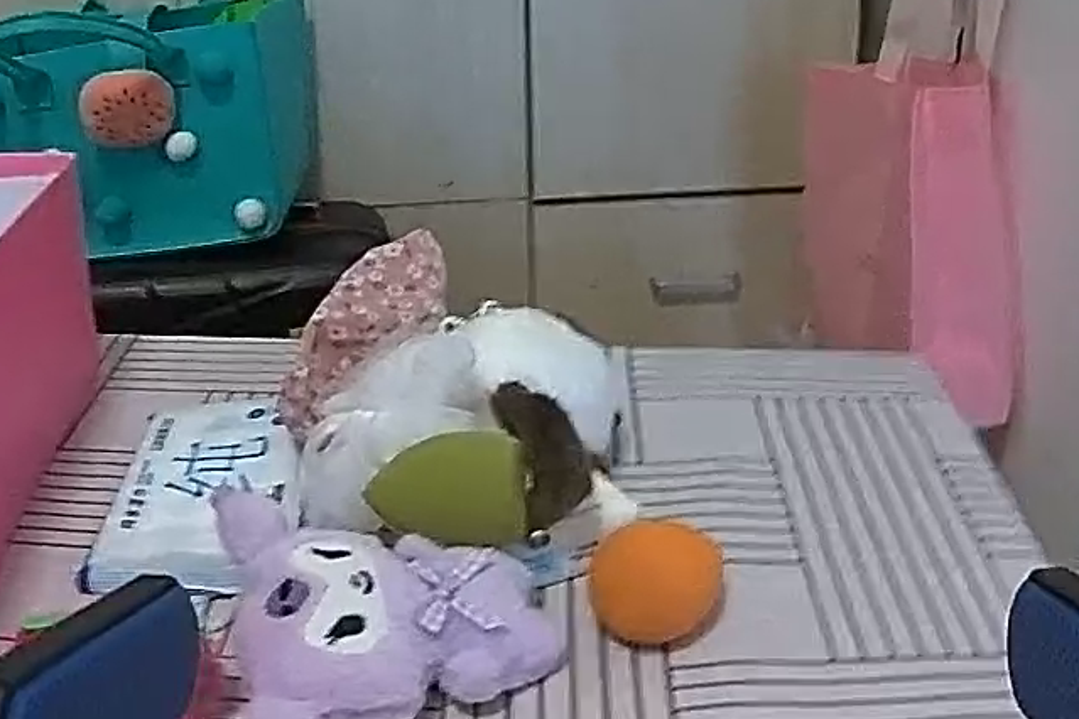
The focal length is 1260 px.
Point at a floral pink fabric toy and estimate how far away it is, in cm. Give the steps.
Location: (365, 313)
Endpoints: (282, 387), (441, 255)
Span in the image = √((441 - 282)² + (387 - 255)²) = 207 px
Physical span ≈ 8.4 cm
Depth = focal length × physical span / span in the image = 1260 × 8.4 / 207 = 51.1 cm
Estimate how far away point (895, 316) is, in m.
0.940
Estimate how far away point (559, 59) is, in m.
1.281
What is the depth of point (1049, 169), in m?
0.843
